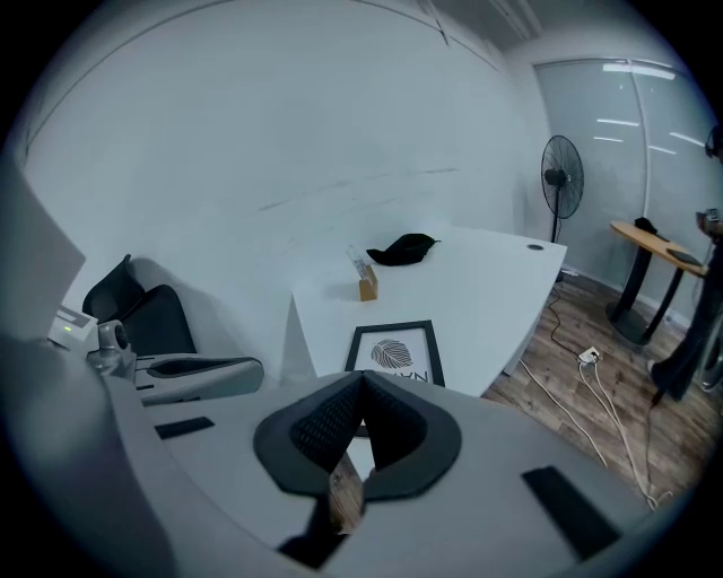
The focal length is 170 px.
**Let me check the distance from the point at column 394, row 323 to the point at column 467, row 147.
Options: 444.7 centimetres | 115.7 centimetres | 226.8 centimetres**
115.7 centimetres

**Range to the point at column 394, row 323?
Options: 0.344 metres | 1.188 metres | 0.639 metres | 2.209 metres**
0.344 metres

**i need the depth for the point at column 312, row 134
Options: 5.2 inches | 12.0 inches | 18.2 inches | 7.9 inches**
18.2 inches

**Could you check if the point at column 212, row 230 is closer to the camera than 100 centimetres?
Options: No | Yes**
Yes

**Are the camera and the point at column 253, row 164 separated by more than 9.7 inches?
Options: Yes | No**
Yes

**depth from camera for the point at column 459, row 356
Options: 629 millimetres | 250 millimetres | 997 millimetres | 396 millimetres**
250 millimetres

